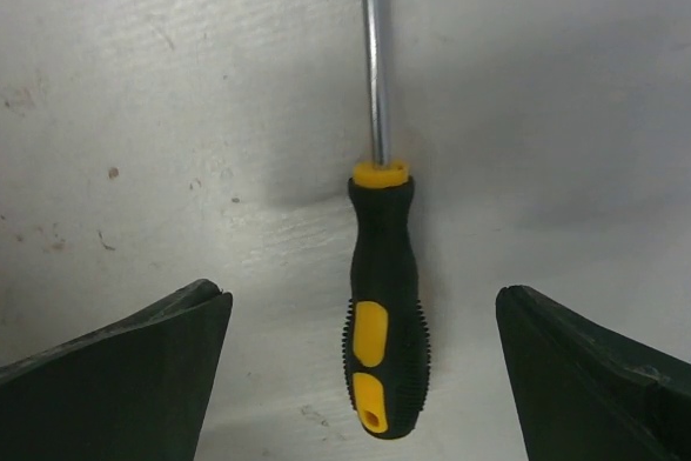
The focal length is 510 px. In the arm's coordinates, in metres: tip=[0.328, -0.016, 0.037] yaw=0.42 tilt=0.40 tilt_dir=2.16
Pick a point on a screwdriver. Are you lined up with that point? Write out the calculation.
Screwdriver: at (386, 335)
Spot straight below the gripper: (362, 265)
Gap right in the image ≈ 0.008 m
Gap up in the image ≈ -0.021 m
Image right, in the arm's axes = (cos(yaw), sin(yaw)) = (cos(0.42), sin(0.42)) = (0.913, 0.408)
Image up, in the arm's axes = (-sin(yaw), cos(yaw)) = (-0.408, 0.913)
Move = gap right · image right + gap up · image up = 0.008 · (0.913, 0.408) + (-0.021) · (-0.408, 0.913) = (0.016, -0.016) m
New position = tip + move = (0.328, -0.016) + (0.016, -0.016) = (0.344, -0.032) m
Distance to move = √(0.016² + (-0.016)²) = 0.023 m
Lined up (within 0.02 m)? 0.023 ≥ 0.02, so no
